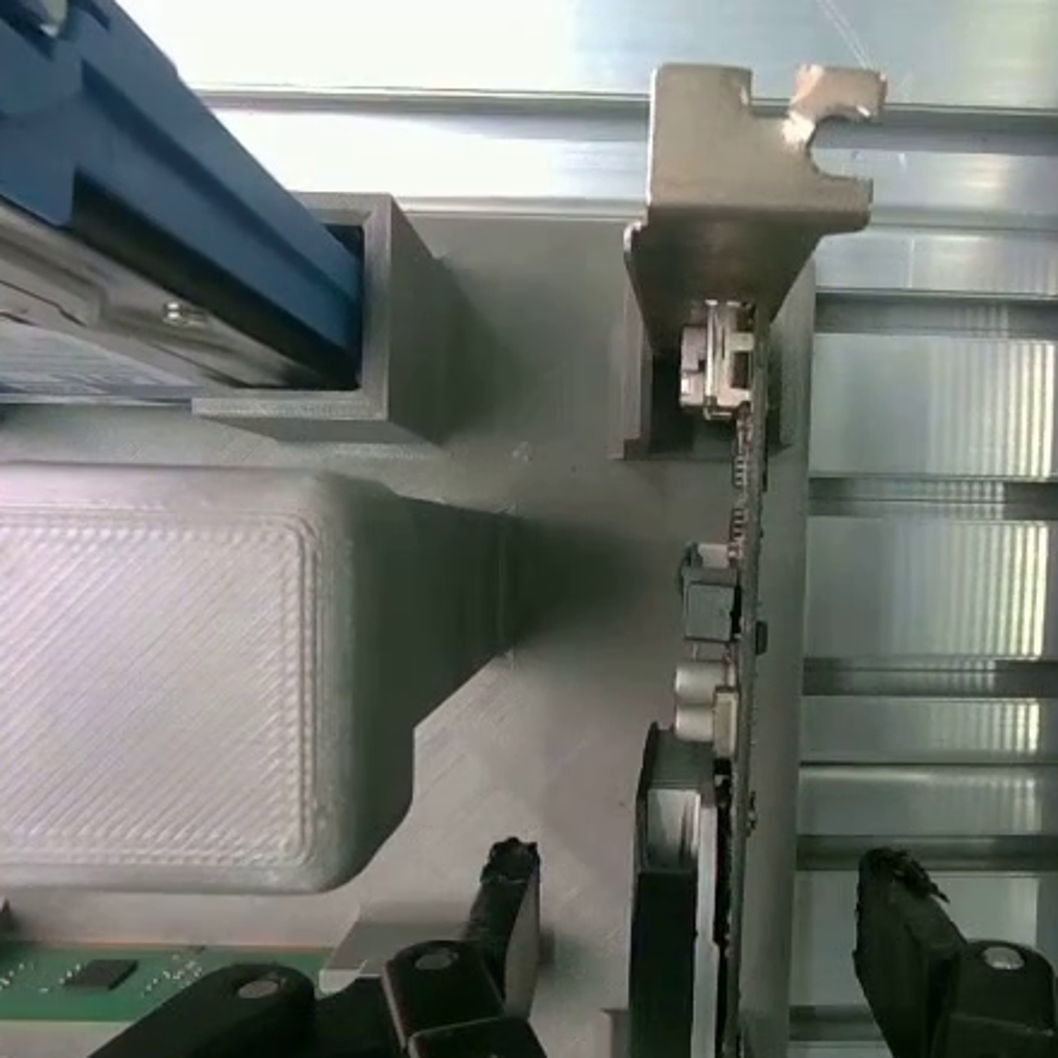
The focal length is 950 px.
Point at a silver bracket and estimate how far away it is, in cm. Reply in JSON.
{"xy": [740, 202], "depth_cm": 7.9}
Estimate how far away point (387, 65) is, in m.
0.200
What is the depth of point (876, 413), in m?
0.206
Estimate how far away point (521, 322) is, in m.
0.197
